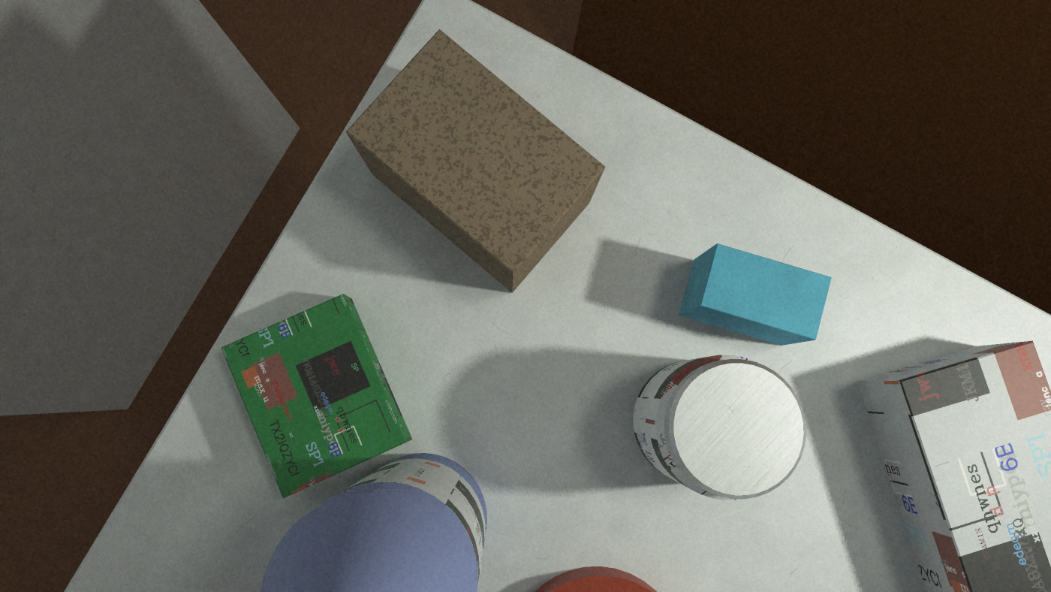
The segment joining the block @ (755,296) and the box @ (316,394) has a length of twenty-five centimetres.
The box @ (316,394) appears at a camera distance of forty-five centimetres.
Checking the surface at (775,241) against the jar @ (721,426), the one with less depth is the jar @ (721,426).
Comparing the surface at (744,409) with the surface at (741,505), the object at greater depth is the surface at (741,505).
For the surface at (206,270) versus the surface at (887,417), the deeper object is the surface at (206,270).
